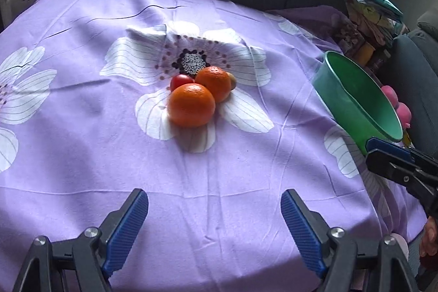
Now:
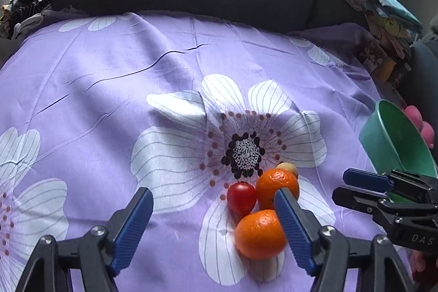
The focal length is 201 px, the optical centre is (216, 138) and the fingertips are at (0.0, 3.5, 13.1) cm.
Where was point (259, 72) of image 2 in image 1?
[221, 24]
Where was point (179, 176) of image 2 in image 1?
[137, 68]
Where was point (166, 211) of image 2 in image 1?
[119, 75]
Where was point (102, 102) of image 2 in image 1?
[95, 28]
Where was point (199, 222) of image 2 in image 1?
[142, 92]
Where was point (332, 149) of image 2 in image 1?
[277, 77]
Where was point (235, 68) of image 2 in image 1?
[201, 20]
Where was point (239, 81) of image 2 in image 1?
[201, 26]
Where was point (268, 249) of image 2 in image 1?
[192, 111]
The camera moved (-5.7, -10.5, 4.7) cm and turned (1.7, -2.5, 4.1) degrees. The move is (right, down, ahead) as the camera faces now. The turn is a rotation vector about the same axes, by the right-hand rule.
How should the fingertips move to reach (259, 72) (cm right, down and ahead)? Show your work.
Same point in image 1: (221, 24)
Lens distortion: too large to triangulate
Depth ≈ 29.5 cm
Right of the camera ≈ 6.6 cm
Down from the camera ≈ -10.4 cm
From the fingertips = (right, down, depth) - fingertips = (6.6, -10.4, 29.5) - (0.0, 3.5, 13.1) = (6.6, -13.9, 16.4) cm
Between the fingers? no
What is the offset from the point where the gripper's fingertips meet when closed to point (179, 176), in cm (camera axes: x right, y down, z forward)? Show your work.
Same point in image 1: (137, 68)
Lens distortion: too large to triangulate
Depth ≈ 16.9 cm
Right of the camera ≈ -3.3 cm
Down from the camera ≈ 3.3 cm
From the fingertips = (right, down, depth) - fingertips = (-3.3, 3.3, 16.9) - (0.0, 3.5, 13.1) = (-3.3, -0.2, 3.8) cm
Between the fingers? no
